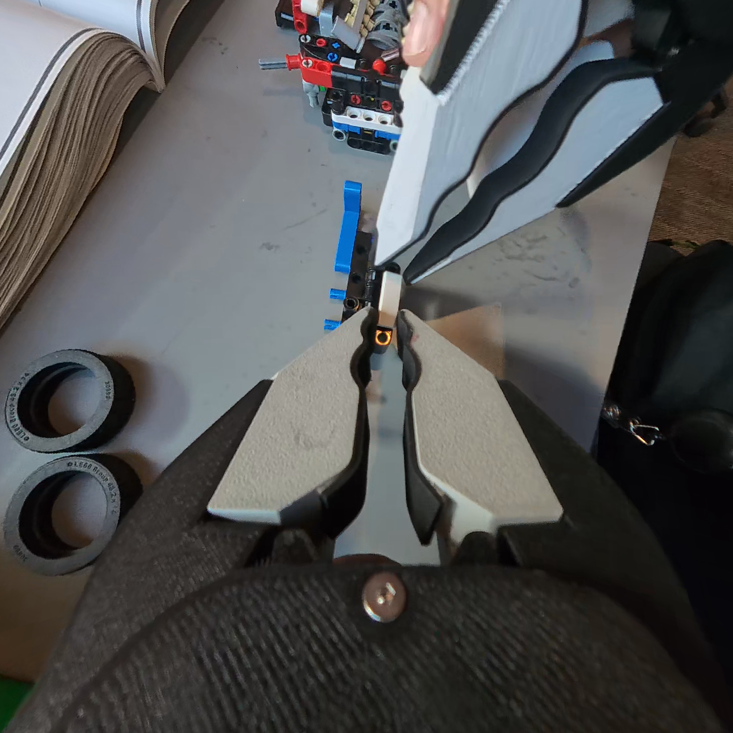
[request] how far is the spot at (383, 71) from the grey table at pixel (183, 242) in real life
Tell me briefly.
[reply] ~136 mm
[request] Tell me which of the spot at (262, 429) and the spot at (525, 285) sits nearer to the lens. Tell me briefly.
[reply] Going with the spot at (262, 429).
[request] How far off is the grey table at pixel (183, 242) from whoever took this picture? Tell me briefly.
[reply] 185 mm, roughly.
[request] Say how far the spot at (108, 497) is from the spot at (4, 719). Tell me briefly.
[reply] Straight line: 67 mm.
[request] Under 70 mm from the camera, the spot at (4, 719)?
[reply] no
